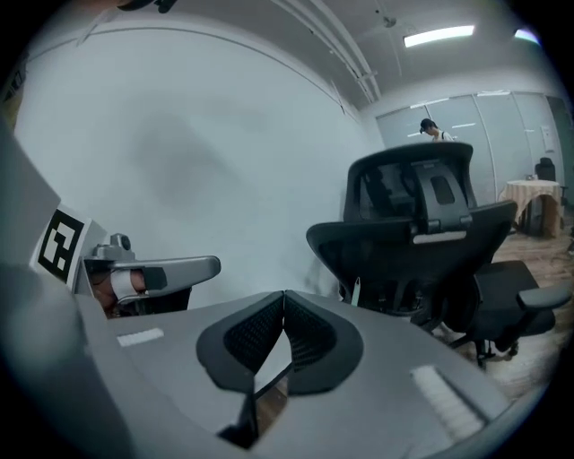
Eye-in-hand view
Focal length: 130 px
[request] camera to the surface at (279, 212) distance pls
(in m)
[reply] 0.612
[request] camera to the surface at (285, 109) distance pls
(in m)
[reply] 0.679
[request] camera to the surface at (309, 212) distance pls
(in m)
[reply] 0.754
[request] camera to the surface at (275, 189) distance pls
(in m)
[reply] 0.604
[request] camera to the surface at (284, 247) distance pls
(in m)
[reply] 0.618
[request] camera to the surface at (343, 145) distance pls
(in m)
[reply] 1.183
